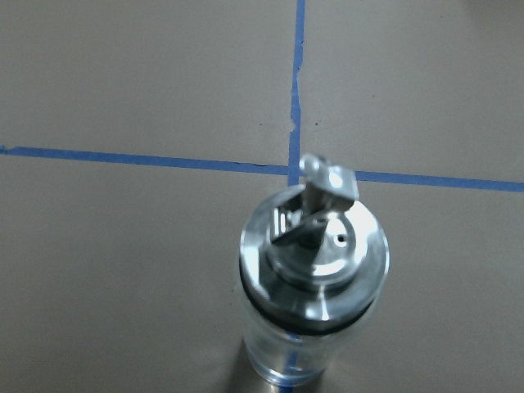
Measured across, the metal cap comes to 5.2 centimetres.
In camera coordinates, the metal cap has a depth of 12.5 centimetres.
